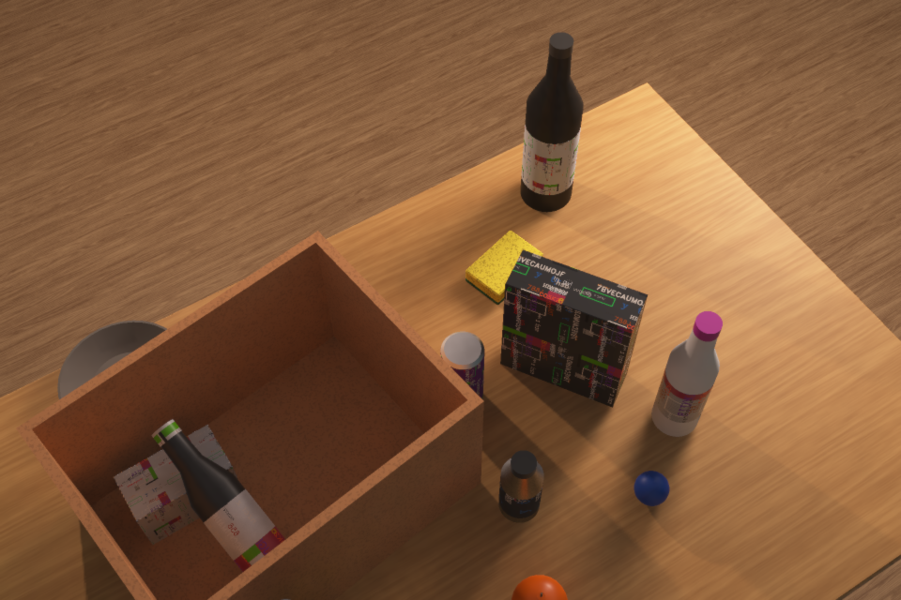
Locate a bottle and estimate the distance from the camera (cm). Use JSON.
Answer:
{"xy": [688, 378], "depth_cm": 126.1}

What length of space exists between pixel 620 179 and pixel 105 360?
777mm

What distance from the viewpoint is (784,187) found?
257.9 centimetres

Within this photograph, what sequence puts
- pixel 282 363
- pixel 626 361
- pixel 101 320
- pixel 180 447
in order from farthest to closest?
pixel 101 320
pixel 282 363
pixel 626 361
pixel 180 447

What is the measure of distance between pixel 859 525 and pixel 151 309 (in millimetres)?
1617

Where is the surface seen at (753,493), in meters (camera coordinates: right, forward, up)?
(0.375, 1.338, -0.240)

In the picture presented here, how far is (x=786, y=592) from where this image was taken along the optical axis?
127.2 cm

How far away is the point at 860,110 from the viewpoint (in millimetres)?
2709

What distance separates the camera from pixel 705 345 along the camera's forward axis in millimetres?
1216

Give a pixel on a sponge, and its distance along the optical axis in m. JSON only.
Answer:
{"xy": [497, 266], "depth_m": 1.494}

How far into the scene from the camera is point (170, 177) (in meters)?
2.61

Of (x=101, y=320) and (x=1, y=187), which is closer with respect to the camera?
(x=101, y=320)

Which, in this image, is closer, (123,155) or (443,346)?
(443,346)

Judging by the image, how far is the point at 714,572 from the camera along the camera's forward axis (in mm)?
1285

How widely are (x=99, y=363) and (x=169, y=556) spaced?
0.29 metres

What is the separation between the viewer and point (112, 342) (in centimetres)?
145.0

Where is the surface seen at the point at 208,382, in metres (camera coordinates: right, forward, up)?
(-0.296, 1.327, -0.101)

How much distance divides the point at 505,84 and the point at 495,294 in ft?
4.61

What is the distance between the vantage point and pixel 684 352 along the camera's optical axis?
1250 millimetres
